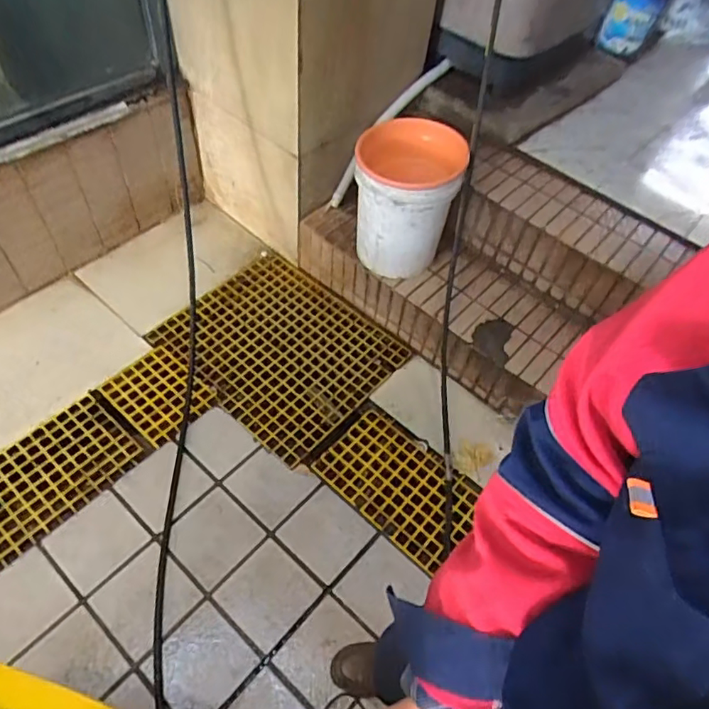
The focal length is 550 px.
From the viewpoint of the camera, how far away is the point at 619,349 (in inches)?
13.15

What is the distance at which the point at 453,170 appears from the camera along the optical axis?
1.69 meters

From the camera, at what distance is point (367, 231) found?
1.64 m

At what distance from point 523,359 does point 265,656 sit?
105.0 cm

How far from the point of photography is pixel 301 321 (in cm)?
193.5

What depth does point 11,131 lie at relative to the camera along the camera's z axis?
161.9 centimetres

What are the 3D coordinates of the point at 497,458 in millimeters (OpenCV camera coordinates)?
(433, 315, 1659)

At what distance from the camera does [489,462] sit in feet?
5.42

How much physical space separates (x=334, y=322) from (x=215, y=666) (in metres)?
1.09

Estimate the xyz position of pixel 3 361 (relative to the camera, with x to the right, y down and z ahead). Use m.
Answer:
(-1.119, 0.022, 1.747)

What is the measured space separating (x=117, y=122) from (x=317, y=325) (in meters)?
0.94

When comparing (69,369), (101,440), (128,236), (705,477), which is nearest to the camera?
(705,477)

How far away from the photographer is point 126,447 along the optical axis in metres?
1.62

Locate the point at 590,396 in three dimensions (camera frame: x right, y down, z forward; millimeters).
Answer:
(153, 27, 356)

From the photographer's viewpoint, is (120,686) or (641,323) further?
(120,686)

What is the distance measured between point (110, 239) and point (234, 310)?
593 mm

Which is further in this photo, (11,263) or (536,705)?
(11,263)

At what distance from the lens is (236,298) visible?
1.98m

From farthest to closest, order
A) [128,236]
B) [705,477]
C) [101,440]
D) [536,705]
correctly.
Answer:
[128,236] → [101,440] → [536,705] → [705,477]

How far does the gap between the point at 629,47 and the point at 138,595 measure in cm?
254.9

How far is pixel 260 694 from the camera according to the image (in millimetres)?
1263

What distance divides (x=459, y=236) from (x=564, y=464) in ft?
4.76
